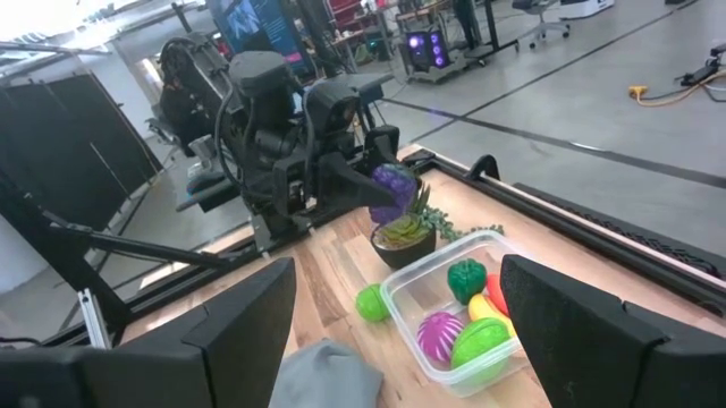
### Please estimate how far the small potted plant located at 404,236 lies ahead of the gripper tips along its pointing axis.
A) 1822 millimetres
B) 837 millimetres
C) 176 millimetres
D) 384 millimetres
D)

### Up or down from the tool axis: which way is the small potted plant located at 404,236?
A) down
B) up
A)

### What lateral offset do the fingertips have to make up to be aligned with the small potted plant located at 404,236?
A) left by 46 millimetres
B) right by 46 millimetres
B)

